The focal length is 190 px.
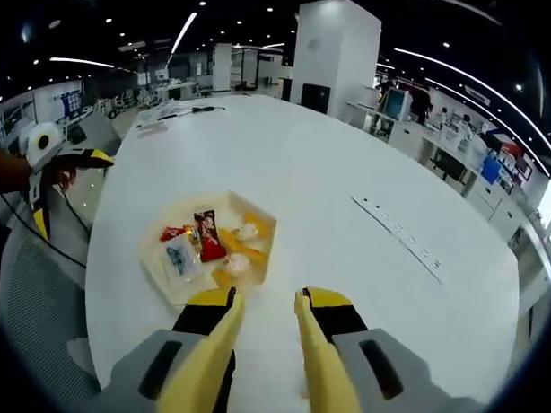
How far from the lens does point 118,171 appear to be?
437mm

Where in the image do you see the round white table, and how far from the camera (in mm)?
(345, 170), 530 mm

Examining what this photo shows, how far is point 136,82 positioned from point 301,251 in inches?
302.35

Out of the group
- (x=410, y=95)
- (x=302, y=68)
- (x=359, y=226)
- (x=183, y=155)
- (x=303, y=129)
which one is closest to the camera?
(x=359, y=226)

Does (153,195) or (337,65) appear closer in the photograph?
(153,195)

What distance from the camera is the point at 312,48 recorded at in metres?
2.21

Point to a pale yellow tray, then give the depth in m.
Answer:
(153, 264), 0.225 m

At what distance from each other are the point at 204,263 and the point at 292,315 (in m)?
0.14

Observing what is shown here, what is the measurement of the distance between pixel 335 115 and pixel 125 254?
9.856 feet

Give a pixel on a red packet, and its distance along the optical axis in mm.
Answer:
(207, 235), 277 mm

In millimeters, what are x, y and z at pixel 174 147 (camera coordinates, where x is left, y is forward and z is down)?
(348, 569, -204)

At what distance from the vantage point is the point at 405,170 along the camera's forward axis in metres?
0.60

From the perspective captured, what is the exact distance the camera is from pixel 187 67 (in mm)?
4728

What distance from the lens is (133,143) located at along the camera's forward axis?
61.5cm

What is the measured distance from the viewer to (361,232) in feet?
1.11

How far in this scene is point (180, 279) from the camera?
0.22 m

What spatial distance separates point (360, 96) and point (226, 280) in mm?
2817

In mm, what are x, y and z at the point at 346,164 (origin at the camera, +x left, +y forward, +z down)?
(-225, 558, -131)

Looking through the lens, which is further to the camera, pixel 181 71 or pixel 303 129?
pixel 181 71

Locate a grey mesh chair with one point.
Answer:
[31,295]

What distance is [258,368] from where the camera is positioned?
0.513 feet

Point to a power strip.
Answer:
(399,232)
